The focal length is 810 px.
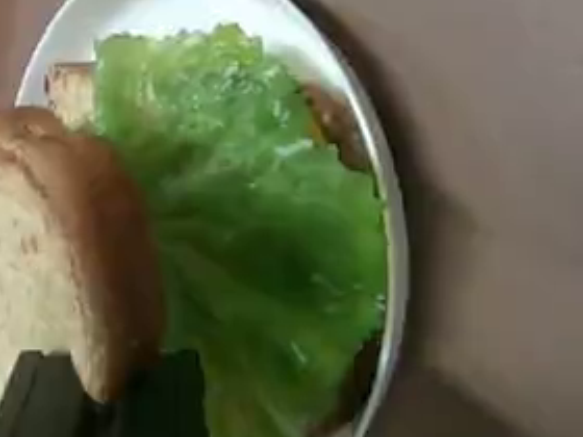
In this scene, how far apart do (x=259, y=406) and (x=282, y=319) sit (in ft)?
0.072

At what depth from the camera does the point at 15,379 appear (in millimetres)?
131

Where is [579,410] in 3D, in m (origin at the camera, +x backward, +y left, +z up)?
(-0.196, -0.063, -0.042)

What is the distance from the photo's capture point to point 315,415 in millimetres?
195

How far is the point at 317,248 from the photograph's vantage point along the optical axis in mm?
198

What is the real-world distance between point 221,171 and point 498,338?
0.256 ft

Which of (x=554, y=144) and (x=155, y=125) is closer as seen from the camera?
(x=554, y=144)

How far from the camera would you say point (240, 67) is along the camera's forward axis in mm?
218

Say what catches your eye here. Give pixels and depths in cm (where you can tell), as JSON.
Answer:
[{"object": "white plate", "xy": [111, 9], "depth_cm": 27.2}, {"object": "green lettuce leaf", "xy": [250, 219], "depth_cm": 20.3}, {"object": "top bread slice", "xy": [28, 248]}]

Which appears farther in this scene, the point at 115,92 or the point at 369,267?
the point at 115,92

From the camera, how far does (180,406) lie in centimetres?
12.9

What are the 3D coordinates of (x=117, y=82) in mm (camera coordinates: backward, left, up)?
(-234, 52, 41)

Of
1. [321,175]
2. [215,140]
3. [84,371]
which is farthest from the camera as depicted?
[215,140]

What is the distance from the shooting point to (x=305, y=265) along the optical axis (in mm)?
201

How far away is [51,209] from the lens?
5.32 inches

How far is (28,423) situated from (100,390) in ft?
0.050

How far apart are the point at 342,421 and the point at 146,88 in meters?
0.106

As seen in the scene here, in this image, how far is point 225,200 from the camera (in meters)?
0.207
